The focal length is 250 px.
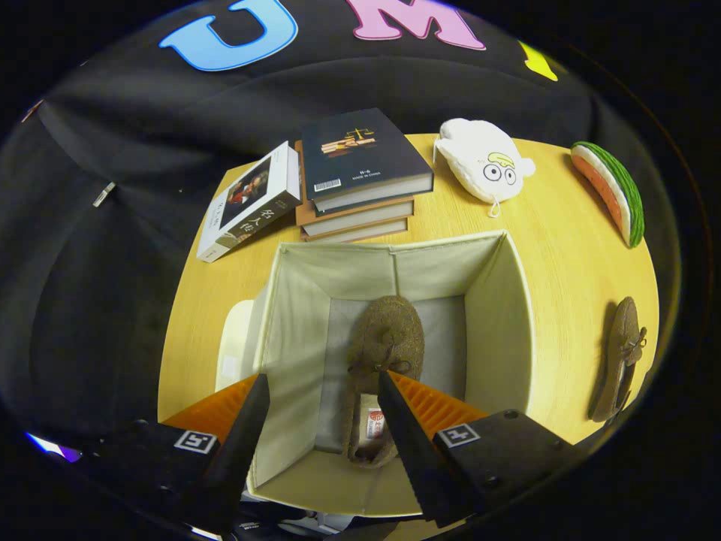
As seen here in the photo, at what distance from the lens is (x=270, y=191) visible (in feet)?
1.158

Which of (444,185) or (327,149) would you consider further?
(444,185)

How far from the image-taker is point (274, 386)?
17.4cm

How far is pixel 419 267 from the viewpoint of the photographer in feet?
0.751

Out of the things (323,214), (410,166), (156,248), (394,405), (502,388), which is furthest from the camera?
(156,248)

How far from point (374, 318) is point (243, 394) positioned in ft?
0.592

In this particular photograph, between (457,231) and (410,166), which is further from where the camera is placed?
(457,231)

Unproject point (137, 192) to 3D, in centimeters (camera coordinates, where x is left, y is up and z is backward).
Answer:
(75.9, 33.4, -55.2)

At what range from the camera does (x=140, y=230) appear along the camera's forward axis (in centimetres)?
60.3

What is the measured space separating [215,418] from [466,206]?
451 mm

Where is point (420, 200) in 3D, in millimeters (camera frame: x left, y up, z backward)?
(-110, 142, -413)

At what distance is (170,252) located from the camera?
2.355ft

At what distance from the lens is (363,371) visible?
0.237m

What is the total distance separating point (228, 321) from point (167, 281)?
53.7 centimetres

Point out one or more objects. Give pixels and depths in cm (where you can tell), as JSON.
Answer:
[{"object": "watermelon-slice toy", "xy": [613, 192]}, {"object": "white plush toy", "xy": [484, 165], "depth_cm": 32.2}, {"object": "open beige fabric storage box", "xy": [295, 323], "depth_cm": 23.0}]

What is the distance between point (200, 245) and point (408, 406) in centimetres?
52.6

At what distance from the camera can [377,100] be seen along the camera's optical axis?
0.483m

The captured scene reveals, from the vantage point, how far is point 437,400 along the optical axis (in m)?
0.102
